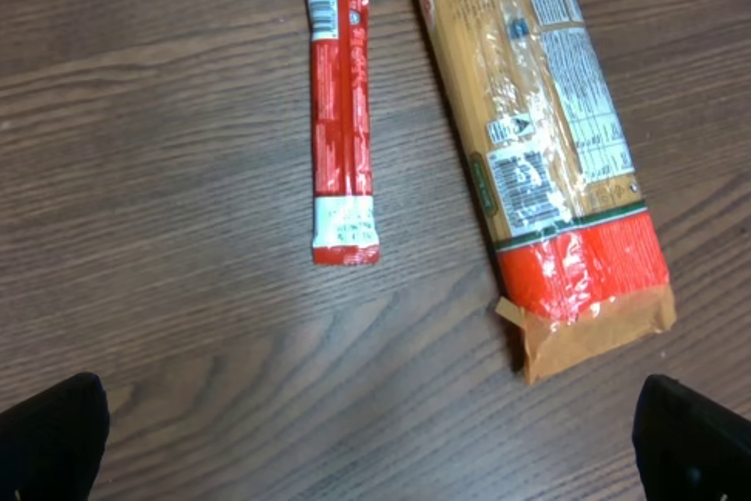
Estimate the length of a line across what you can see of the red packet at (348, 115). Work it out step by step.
Actual size ≈ 2.8 cm
Edges: (314, 117), (368, 115)
Size in the image = √((368 - 314)² + (117 - 115)²) = 54 px
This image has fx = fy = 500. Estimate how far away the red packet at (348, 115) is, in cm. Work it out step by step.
Distance from the camera = focal length · actual size / size in the image = 500 · 2.8 / 54 = 25.9 cm
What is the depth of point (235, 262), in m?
0.25
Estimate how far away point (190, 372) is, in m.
0.24
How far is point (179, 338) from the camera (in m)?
0.24
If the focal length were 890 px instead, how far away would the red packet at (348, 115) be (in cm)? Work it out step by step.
Distance from the camera = focal length · actual size / size in the image = 890 · 2.8 / 54 = 46.1 cm
